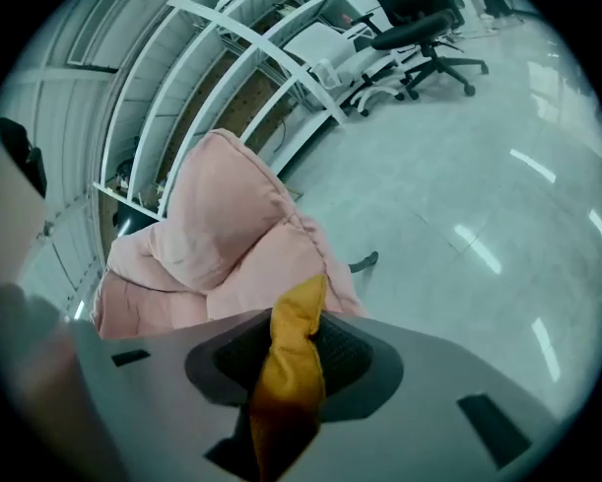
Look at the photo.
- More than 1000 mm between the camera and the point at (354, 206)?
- no
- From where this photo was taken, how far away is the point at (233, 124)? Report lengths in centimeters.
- It's about 147 cm away.
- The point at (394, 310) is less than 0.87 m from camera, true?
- yes
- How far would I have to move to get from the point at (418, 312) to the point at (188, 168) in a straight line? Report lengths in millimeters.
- ~663 mm
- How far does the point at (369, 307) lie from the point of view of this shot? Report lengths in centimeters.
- 50 cm or so.
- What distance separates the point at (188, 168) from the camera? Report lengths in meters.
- Around 0.17 m.
